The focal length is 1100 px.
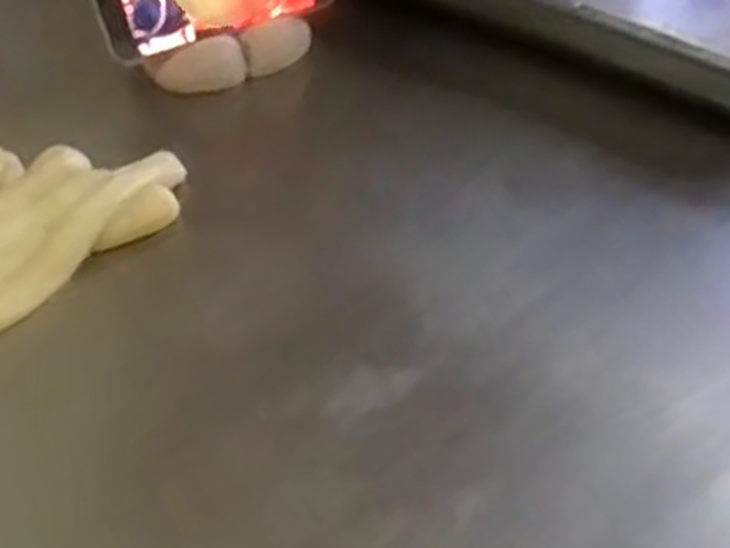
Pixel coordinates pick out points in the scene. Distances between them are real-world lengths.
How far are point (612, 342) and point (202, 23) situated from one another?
1.095 feet

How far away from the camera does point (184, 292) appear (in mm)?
577

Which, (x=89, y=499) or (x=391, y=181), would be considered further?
(x=391, y=181)

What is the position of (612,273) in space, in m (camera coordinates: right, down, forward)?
(0.135, -0.001, 0.606)

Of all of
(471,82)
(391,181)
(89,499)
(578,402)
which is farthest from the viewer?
(471,82)

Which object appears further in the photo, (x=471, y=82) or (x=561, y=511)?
(x=471, y=82)

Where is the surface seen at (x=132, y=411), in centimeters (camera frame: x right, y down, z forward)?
(-11.0, 6.5, 52.0)

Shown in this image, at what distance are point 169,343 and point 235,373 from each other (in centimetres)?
4.1

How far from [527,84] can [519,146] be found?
0.06m

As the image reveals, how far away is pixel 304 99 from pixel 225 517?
330 mm

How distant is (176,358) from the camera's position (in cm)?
54.5

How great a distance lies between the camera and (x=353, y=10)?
78.5 centimetres

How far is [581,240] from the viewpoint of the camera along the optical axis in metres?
0.62

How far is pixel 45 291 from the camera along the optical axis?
1.816 ft

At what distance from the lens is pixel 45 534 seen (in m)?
0.47

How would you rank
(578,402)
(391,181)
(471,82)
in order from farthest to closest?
1. (471,82)
2. (391,181)
3. (578,402)

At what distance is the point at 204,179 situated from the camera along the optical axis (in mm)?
653

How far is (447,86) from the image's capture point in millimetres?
707

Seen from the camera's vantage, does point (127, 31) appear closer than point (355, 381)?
No

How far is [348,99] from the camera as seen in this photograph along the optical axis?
71.2cm

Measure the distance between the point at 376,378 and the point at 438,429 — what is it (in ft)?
0.13

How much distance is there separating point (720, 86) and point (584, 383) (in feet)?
0.69

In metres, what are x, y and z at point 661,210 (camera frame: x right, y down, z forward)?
(0.171, -0.037, 0.641)
